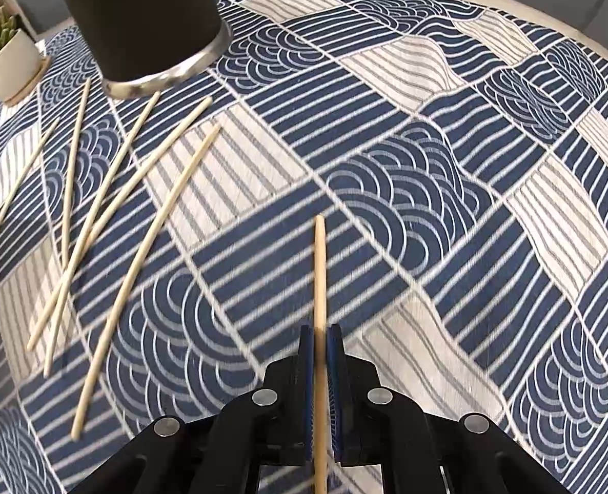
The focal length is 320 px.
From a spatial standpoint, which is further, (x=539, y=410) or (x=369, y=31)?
(x=369, y=31)

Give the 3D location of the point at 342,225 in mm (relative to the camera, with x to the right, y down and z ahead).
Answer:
(18, -10, 147)

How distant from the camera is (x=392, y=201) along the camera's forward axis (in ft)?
0.493

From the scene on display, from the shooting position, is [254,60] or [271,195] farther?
[254,60]

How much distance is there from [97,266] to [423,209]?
6.84 inches

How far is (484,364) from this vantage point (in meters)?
0.118

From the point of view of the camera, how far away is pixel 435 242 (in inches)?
5.54

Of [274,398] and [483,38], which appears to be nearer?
[274,398]

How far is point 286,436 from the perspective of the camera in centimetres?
6.2

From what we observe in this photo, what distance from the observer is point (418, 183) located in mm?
153

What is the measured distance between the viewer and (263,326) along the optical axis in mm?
132

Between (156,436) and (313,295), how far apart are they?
0.091m

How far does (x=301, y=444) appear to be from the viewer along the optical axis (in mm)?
60

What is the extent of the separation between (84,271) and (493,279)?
0.702 feet

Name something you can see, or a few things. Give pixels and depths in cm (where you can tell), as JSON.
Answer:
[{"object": "white pot", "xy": [9, 58]}, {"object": "cloth", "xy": [494, 199], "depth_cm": 14.8}]

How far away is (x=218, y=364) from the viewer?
0.414ft

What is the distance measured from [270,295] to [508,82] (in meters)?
0.241

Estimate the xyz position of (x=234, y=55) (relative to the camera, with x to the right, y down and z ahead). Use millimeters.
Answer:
(-54, -146, 204)
